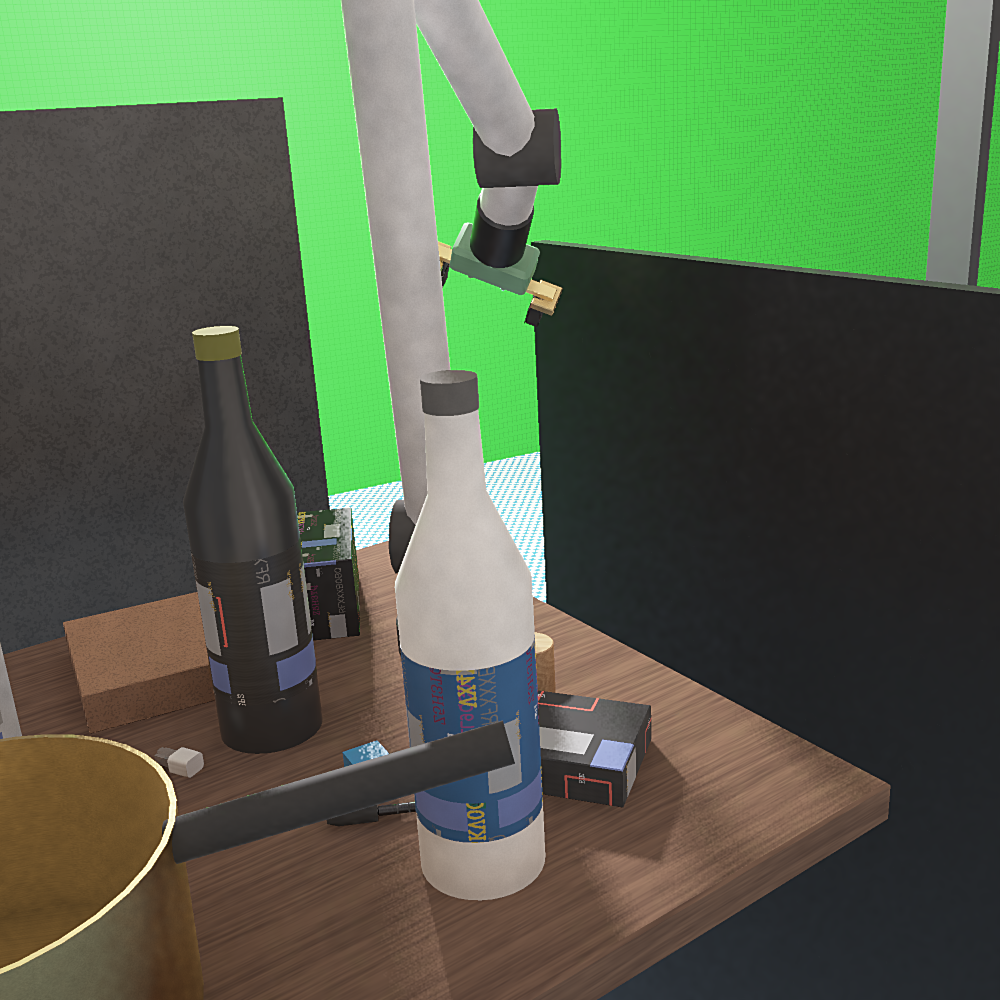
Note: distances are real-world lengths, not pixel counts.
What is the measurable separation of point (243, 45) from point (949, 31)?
1996mm

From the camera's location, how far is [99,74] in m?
3.180

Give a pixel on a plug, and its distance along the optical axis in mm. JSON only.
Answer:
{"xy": [180, 760], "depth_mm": 770}

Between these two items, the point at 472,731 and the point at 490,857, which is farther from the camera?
the point at 490,857

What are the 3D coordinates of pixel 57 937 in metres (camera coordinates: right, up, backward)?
(-0.250, -0.247, -0.622)

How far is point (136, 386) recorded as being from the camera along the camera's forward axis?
1208mm

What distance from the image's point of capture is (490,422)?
13.447 ft

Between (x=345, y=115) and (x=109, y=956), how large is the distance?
3390 mm

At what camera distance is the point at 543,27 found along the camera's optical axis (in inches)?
148.03

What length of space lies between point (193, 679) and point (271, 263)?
577 millimetres

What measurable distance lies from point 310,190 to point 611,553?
2.667 m

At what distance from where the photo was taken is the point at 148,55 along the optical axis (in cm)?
322.5

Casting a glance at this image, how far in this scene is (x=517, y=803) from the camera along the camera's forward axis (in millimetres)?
625

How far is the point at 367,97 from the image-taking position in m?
0.724

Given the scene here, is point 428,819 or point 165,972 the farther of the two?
point 428,819

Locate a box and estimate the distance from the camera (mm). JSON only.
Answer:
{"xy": [140, 661], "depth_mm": 871}

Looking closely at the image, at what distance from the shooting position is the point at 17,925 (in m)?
0.633

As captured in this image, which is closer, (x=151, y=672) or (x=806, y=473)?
(x=151, y=672)

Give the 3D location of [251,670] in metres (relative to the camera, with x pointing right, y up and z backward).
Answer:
(-0.174, -0.120, -0.774)
